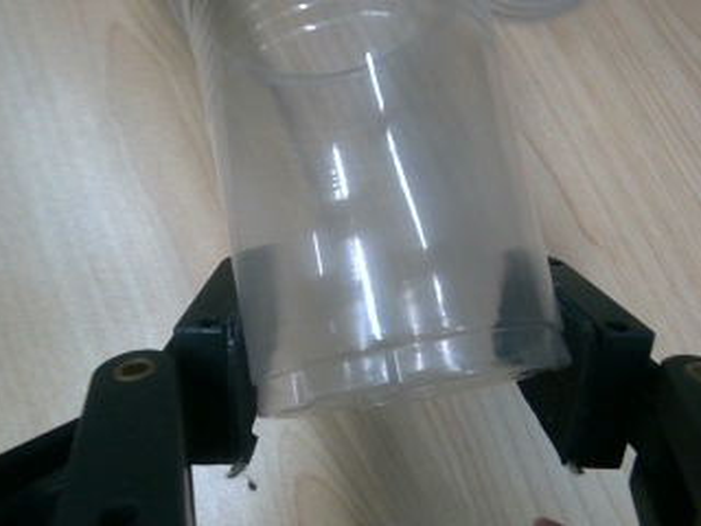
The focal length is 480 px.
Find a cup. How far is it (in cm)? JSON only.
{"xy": [397, 307], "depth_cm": 6.9}
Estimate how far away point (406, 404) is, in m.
0.161
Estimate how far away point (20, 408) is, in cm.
15.2
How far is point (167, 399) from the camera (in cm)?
6.2
